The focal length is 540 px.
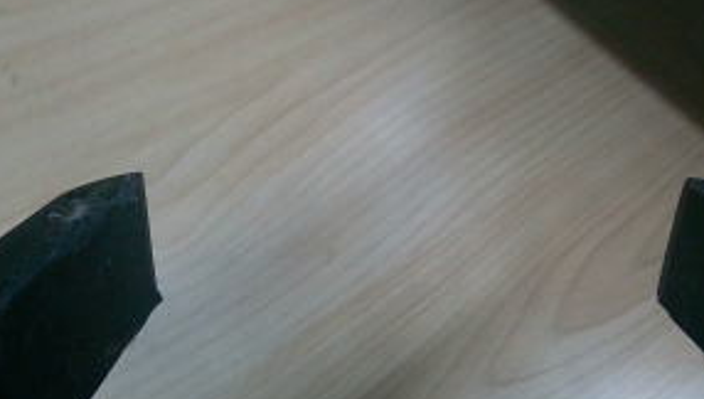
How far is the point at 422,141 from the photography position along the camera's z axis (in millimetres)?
201

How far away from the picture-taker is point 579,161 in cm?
19.9

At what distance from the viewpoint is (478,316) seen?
0.171m

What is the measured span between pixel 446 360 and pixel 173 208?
0.337 feet

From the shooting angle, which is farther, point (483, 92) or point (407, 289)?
point (483, 92)

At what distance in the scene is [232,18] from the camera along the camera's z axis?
0.742 feet

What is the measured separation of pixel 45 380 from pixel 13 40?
0.201 metres

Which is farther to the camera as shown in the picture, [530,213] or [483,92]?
[483,92]

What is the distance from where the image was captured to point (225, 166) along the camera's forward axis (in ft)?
0.630

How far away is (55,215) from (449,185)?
0.465ft

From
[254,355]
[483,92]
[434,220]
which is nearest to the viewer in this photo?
[254,355]

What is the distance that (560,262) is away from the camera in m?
0.180

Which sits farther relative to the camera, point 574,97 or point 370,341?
point 574,97

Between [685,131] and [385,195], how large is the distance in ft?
0.407

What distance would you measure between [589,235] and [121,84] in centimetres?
18.3

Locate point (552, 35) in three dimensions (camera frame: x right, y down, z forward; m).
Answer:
(0.088, -0.072, 0.229)

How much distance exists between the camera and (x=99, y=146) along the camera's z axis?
0.193 metres

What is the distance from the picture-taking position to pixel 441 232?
184 mm

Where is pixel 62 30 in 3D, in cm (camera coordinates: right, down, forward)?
(-12.0, -7.0, 21.9)

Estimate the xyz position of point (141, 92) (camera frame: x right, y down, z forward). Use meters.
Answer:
(-0.081, -0.042, 0.205)

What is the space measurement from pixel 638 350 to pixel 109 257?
6.26 inches

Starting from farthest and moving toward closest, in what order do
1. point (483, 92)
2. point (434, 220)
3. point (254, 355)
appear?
point (483, 92)
point (434, 220)
point (254, 355)

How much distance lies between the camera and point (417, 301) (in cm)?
17.2
